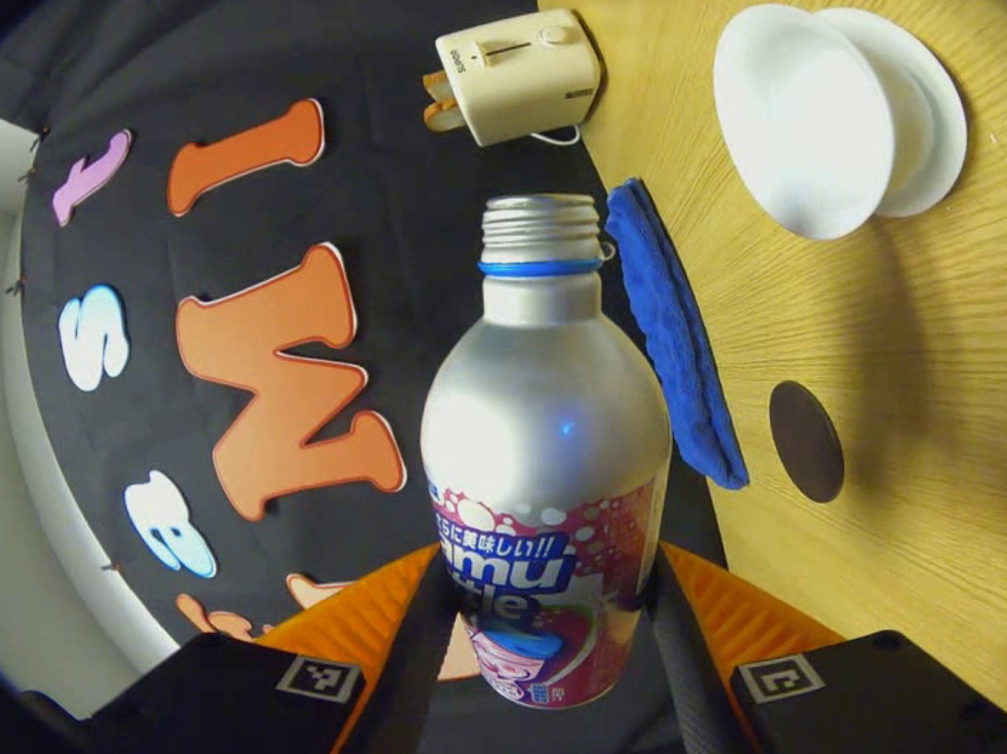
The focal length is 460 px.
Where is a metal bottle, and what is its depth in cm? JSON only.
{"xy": [546, 414], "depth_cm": 8.9}
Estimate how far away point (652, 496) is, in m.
0.101
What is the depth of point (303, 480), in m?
0.582
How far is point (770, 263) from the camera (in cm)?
25.3
